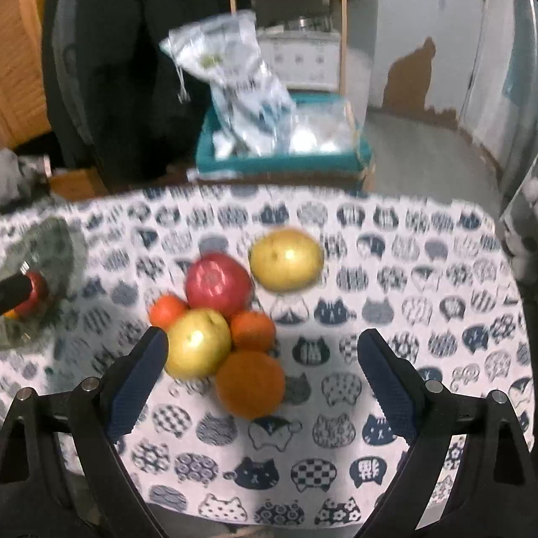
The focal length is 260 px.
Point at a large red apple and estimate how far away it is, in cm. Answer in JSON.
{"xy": [218, 283], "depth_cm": 24.9}
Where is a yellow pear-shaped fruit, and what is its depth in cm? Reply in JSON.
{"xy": [286, 260], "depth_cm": 25.7}
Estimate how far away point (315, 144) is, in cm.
48.3
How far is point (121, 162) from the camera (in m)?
0.57
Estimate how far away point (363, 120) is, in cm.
96.2
